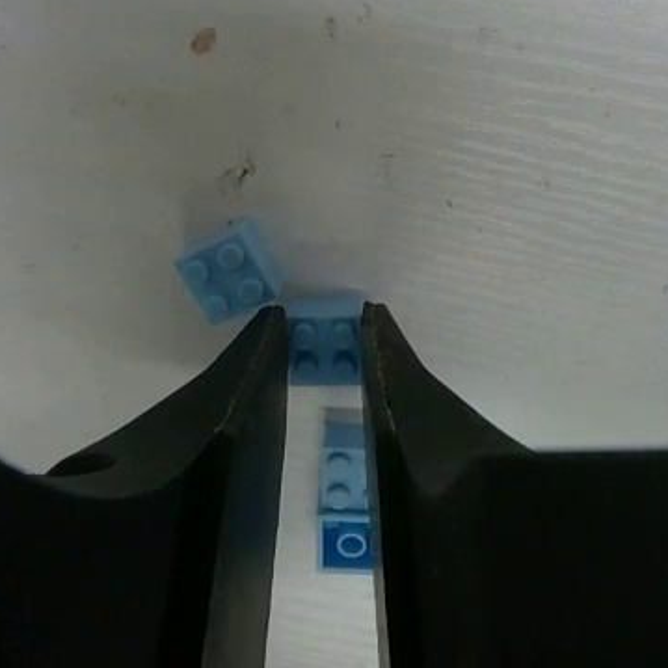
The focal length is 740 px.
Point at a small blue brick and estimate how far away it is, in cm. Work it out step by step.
Pixel: (229, 272)
Opposite edges: (193, 293), (269, 254)
Apparent size = √((269 − 193)² + (293 − 254)²) = 85 px
Physical size ≈ 1.7 cm
Distance = focal length × physical size / apparent size = 740 × 1.7 / 85 = 14.8 cm
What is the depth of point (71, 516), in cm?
4.1
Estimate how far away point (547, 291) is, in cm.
15.3
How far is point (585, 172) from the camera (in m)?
0.145
